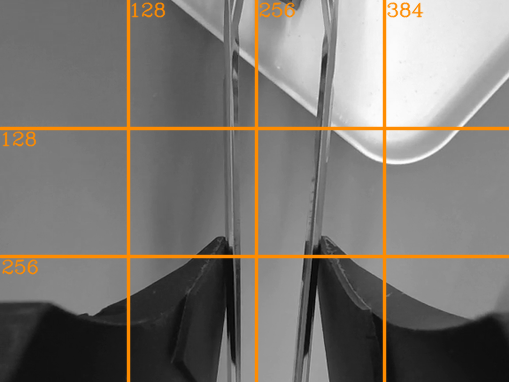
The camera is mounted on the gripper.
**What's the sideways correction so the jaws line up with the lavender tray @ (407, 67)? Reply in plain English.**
Centering the tool tip on the lavender tray @ (407, 67) calls for a sideways translation of 2.8 inches to the right.

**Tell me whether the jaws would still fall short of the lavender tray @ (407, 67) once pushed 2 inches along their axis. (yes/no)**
yes

